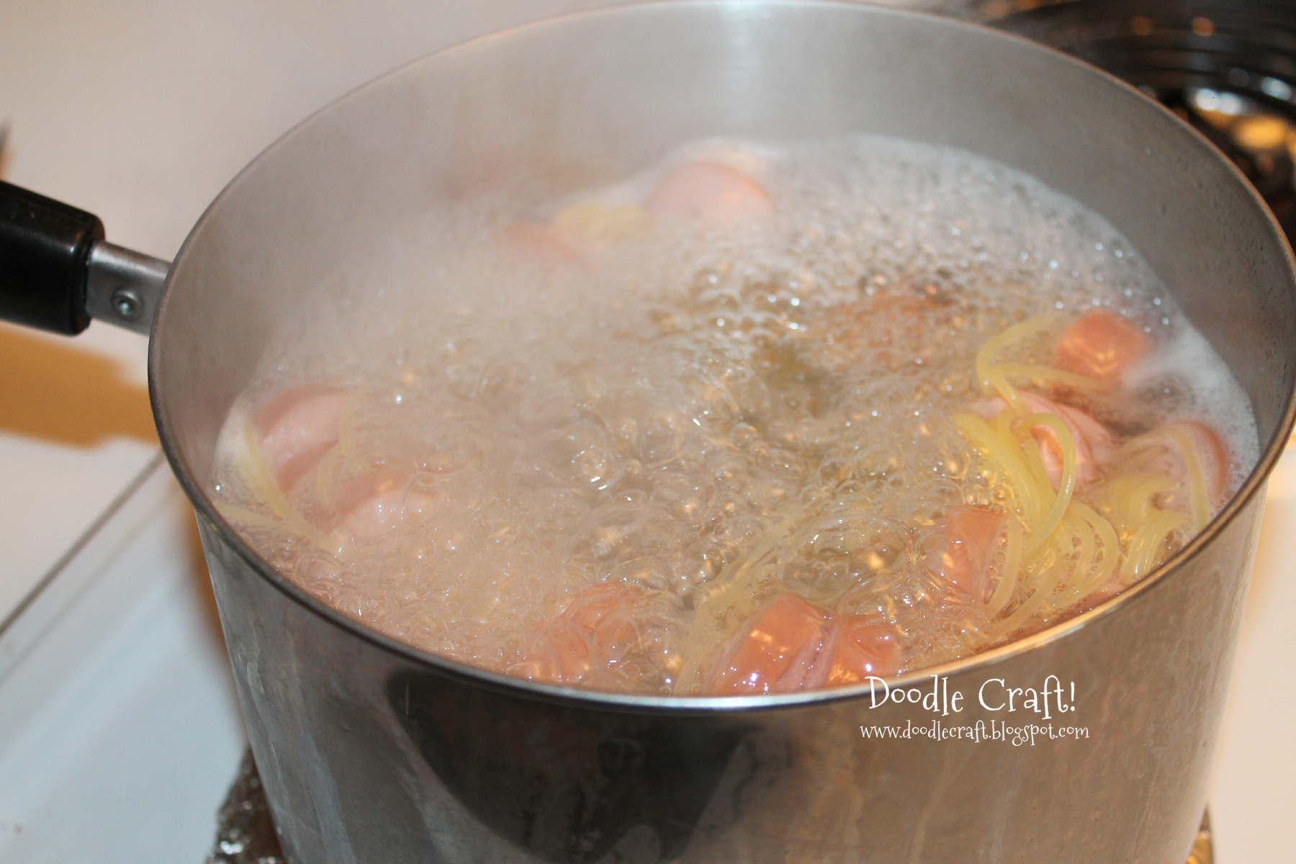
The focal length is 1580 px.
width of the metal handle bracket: 0.02 metres
